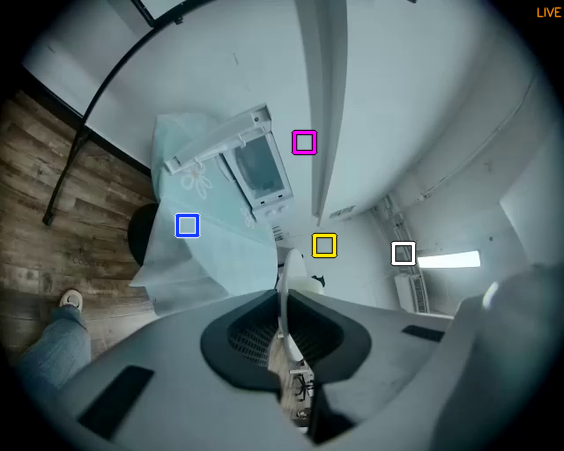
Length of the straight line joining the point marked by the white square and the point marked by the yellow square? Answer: 195.7 centimetres.
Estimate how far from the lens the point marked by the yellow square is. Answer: 331.1 centimetres.
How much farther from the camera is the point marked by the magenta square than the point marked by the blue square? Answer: 73.9 centimetres.
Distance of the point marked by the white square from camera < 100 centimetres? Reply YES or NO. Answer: NO.
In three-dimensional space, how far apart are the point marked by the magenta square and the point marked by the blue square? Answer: 110.5 centimetres.
